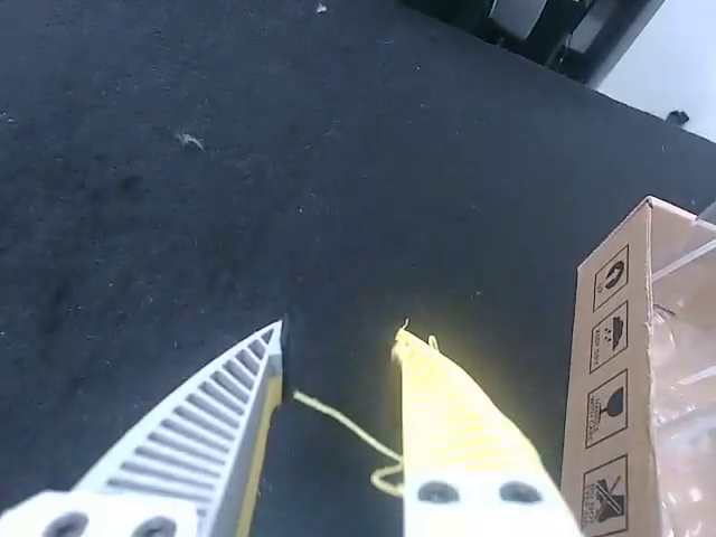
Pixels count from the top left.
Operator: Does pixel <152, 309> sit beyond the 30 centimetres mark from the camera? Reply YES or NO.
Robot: NO.
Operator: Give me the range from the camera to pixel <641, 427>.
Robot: Approximately 16.0 centimetres.
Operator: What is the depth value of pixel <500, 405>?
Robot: Approximately 20.2 centimetres.
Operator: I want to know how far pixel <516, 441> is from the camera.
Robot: Approximately 9.1 centimetres.
